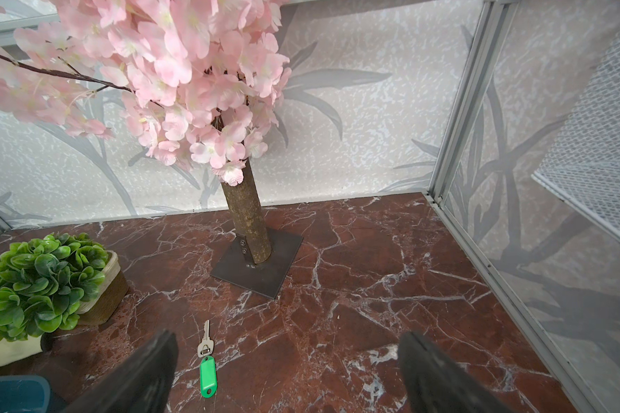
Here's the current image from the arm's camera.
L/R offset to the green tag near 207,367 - 11.5 centimeters to the left
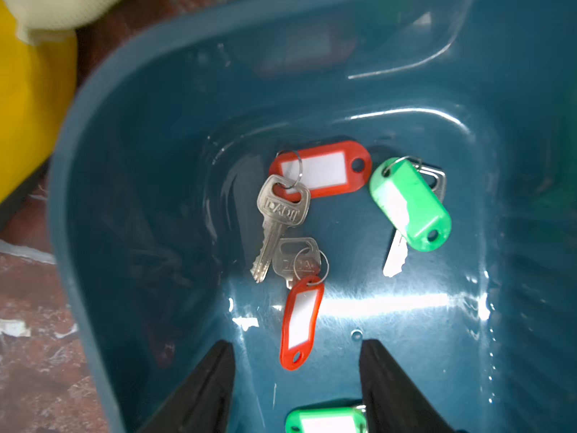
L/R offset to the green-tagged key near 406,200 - 4.9 centimeters to the right
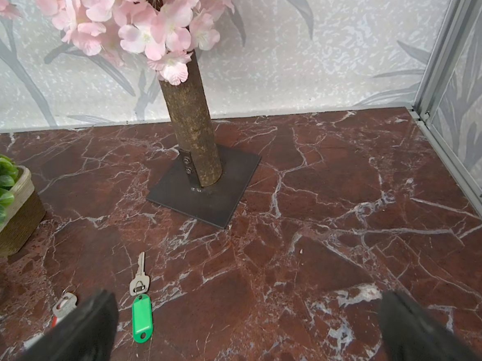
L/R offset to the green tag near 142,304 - 12.7 centimeters to the left
